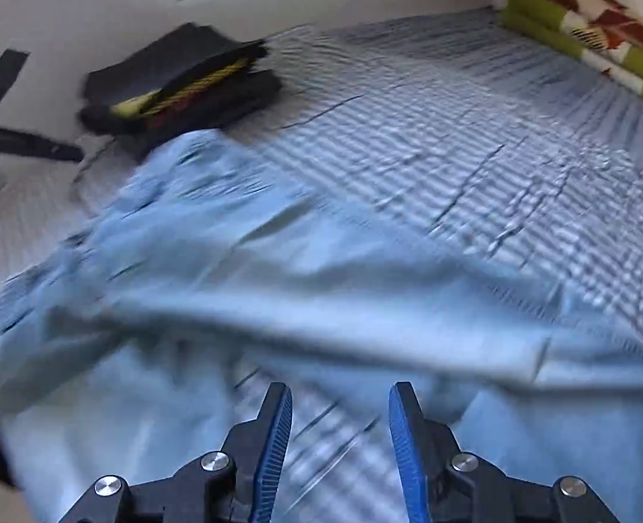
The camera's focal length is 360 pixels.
Input: How do the spot at pixel (153, 139) and the spot at pixel (380, 413) compare, which is closer to the camera?
Output: The spot at pixel (380, 413), I think.
Input: How do the spot at pixel (434, 54) and the spot at pixel (358, 465) compare, which is closer to the camera?
Output: The spot at pixel (358, 465), I think.
Input: How do the spot at pixel (334, 41) and the spot at pixel (470, 97) compare, which is closer to the camera?
Output: The spot at pixel (470, 97), I think.
Input: Where along the depth axis is the spot at pixel (493, 381), counting from the camera?
Output: Approximately 23.2 cm.
Input: Please give distance of the spot at pixel (358, 465) from the spot at pixel (334, 41).
Output: Estimated: 84.6 cm.
